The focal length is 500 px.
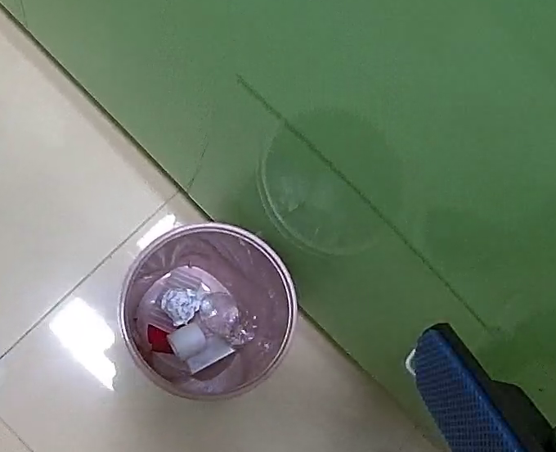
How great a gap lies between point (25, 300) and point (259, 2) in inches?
22.19

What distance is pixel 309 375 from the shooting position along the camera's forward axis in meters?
0.760

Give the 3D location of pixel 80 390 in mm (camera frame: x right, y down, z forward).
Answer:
(-273, 239, 654)

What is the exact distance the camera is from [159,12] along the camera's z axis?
0.403m

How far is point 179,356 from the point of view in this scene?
677mm

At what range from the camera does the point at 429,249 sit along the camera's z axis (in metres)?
0.385

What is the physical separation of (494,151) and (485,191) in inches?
1.38

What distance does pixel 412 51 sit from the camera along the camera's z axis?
0.864ft

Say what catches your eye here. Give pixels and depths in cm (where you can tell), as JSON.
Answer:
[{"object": "white cup", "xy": [196, 341], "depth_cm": 66.4}, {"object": "grey crumpled wad", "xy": [178, 302], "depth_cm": 67.2}, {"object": "pink bin", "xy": [271, 354]}]

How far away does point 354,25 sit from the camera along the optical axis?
0.279 metres

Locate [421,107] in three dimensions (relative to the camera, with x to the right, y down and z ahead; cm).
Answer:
(8.8, -6.9, 29.1)

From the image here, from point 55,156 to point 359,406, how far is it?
0.623 metres

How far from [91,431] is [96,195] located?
355mm

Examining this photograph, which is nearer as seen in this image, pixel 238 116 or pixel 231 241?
pixel 238 116

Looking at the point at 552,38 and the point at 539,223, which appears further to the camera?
the point at 539,223

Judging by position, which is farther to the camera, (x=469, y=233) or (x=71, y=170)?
(x=71, y=170)

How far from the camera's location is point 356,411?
2.523ft

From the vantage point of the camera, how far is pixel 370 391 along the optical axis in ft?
2.565
